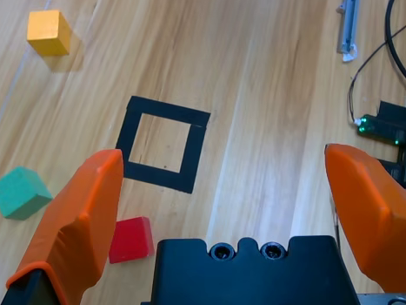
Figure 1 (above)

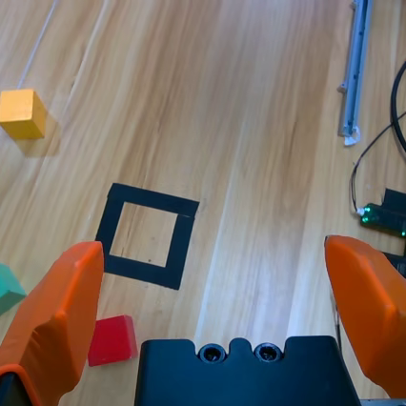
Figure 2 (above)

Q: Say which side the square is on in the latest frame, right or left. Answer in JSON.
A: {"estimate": "left"}
